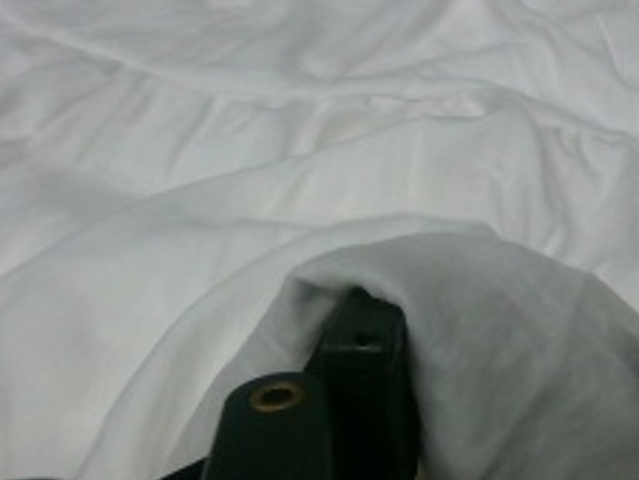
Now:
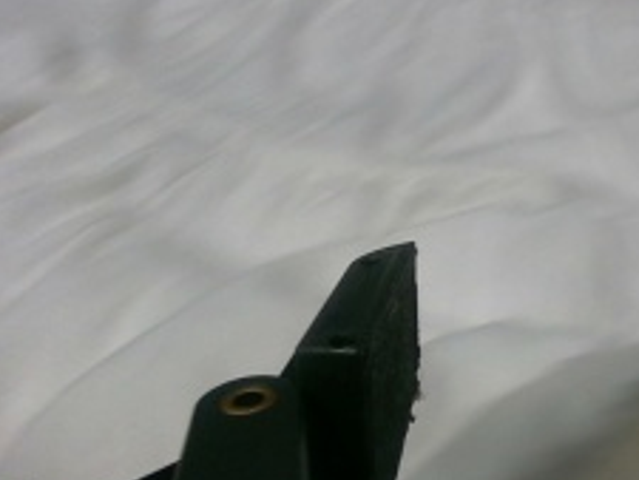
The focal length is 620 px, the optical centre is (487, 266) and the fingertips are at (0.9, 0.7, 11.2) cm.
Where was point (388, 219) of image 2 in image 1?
[312, 142]
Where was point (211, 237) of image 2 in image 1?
[111, 165]
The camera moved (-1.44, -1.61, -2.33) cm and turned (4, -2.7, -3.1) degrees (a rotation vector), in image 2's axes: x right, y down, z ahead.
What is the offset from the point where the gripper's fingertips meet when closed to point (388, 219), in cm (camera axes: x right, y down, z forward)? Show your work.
Same point in image 1: (312, 142)
Lens distortion: small
Without the rotation = (312, 142) rotated by (-4, 2.7, 3.1) degrees = (351, 179)
Disparity in y = 179 - 219 = -40 px
Pixels from centre = 179 - 266 = -87 px
Depth = (focal length * move down - pixels from centre * move ahead) / disparity = (620 * (-1.61) - (-87) * (-2.33)) / (-40) = (-998.2 - 202.71) / (-40) = -1200.91 / (-40) = 30.0 cm
Right of the camera = (x - centre x) * depth / focal length = (388 - 487) * 30.0 / 620 = -4.8 cm
Down from the camera = (y - centre y) * depth / focal length = (219 - 266) * 30.0 / 620 = -2.3 cm
From the fingertips = (right, down, depth) - fingertips = (-4.8, -2.3, 30.0) - (0.9, 0.7, 11.2) = (-5.7, -3.0, 18.8) cm
Between the fingers? no
